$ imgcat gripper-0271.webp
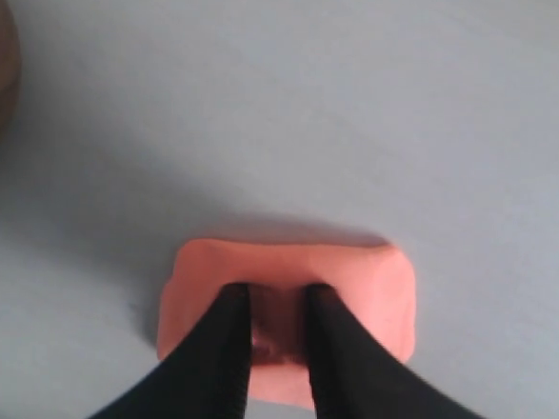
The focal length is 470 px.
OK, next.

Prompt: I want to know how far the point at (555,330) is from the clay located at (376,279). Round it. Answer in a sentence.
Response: The real-world distance between the point at (555,330) and the clay located at (376,279) is approximately 5 centimetres.

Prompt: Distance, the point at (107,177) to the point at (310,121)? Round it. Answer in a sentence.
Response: The 3D distance between the point at (107,177) and the point at (310,121) comes to 5 centimetres.

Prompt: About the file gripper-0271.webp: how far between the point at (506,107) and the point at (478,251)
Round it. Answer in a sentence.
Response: The point at (506,107) and the point at (478,251) sit about 4 centimetres from each other.

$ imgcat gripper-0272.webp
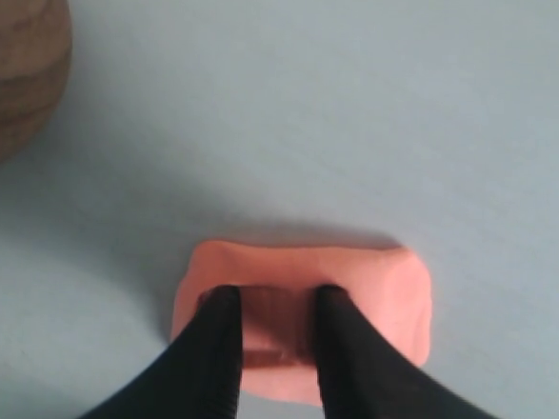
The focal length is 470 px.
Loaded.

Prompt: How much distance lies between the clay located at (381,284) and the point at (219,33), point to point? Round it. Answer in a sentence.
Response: The estimated distance from the point at (219,33) to the clay located at (381,284) is 8 centimetres.

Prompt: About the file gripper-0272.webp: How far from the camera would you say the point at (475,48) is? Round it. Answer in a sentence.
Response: The z-distance from the camera to the point at (475,48) is 12 centimetres.

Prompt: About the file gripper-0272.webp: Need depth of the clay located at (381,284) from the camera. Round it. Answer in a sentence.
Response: In camera coordinates, the clay located at (381,284) has a depth of 12 centimetres.

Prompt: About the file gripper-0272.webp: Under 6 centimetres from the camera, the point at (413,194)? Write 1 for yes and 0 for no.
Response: 0

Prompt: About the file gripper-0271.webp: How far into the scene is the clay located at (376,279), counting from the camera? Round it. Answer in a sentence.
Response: The distance between the lens and the clay located at (376,279) is 11 centimetres.

